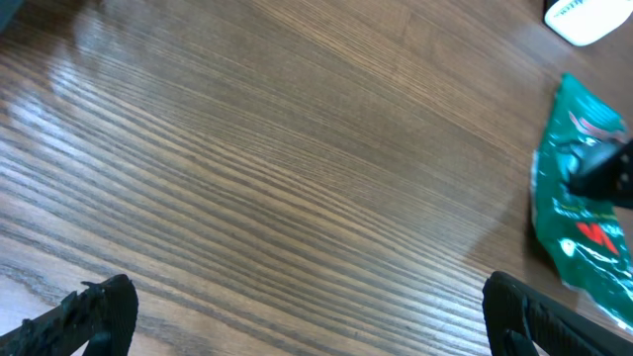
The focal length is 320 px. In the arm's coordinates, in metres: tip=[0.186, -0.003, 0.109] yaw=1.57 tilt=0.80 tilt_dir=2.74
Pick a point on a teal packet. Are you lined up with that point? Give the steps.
Teal packet: at (575, 221)
Going straight down, the gripper lands at: (242, 277)
Gap right in the picture ≈ 0.339 m
Gap up in the picture ≈ 0.053 m
Picture right, in the arm's axes = (cos(yaw), sin(yaw)) = (cos(1.57), sin(1.57)) = (0.001, 1.000)
Picture up, in the arm's axes = (-sin(yaw), cos(yaw)) = (-1.000, 0.001)
Move = gap right × picture right + gap up × picture up = 0.339 × (0.001, 1.000) + 0.053 × (-1.000, 0.001) = (-0.053, 0.339) m
New position = tip + move = (0.186, -0.003) + (-0.053, 0.339) = (0.133, 0.336) m
Distance to move = √((-0.053)² + 0.339²) = 0.343 m
Lined up (within 0.02 m)? 0.343 ≥ 0.02, so no
